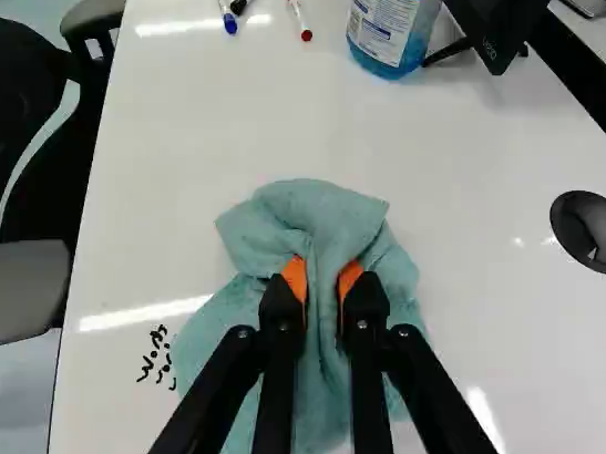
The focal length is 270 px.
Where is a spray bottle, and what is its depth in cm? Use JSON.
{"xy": [391, 14], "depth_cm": 28.6}
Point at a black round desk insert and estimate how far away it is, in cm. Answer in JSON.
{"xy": [595, 233], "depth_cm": 25.6}
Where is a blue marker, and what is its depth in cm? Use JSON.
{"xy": [225, 10], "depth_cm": 39.7}
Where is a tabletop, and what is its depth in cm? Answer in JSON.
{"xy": [199, 120], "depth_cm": 31.8}
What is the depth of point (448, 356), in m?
0.211
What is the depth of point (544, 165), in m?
0.292
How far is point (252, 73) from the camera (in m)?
0.353
